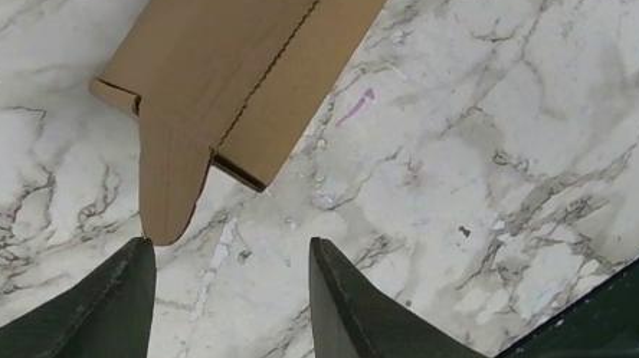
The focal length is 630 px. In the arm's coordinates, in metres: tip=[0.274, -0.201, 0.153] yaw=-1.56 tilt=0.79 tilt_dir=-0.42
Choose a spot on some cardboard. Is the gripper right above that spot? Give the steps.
Cardboard: at (265, 5)
Going straight down, the gripper lands at: (117, 165)
Error right in the image ~ 0.021 m
Error up in the image ~ 0.060 m
Image right, in the arm's axes = (cos(yaw), sin(yaw)) = (cos(-1.56), sin(-1.56)) = (0.011, -1.000)
Image up, in the arm's axes = (-sin(yaw), cos(yaw)) = (1.000, 0.011)
Move = error right * image right + error up * image up = 0.021 * (0.011, -1.000) + 0.060 * (1.000, 0.011) = (0.060, -0.020) m
Goal = tip + move = (0.274, -0.201) + (0.060, -0.020) = (0.334, -0.221) m
Distance to move = sqrt(0.060**2 + (-0.020)**2) = 0.063 m
Lined up (within 0.02 m)? 0.063 >= 0.02, so no
